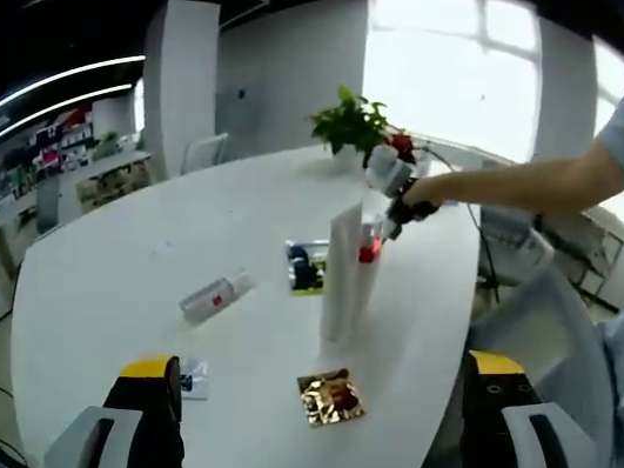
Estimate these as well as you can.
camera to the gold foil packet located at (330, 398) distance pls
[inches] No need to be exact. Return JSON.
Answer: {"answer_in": 9}
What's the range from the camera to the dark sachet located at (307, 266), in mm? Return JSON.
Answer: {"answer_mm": 440}
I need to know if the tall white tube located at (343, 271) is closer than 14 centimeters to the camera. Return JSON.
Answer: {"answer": false}
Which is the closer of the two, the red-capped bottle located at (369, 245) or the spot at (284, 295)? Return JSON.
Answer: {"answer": "red-capped bottle located at (369, 245)"}
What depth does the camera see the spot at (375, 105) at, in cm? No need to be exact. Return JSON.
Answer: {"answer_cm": 100}
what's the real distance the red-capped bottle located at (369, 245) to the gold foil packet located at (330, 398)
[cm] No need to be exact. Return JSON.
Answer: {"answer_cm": 17}
